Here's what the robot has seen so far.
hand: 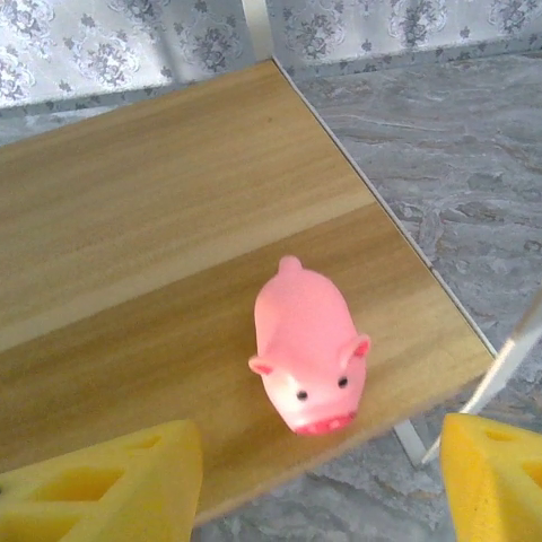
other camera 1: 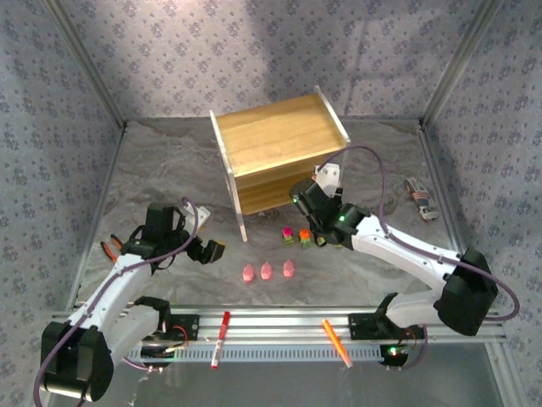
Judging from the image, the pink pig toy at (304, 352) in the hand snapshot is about 1.8in long.
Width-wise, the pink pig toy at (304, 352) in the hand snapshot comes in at 1.2in.
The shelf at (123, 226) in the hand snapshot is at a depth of 7.1in.
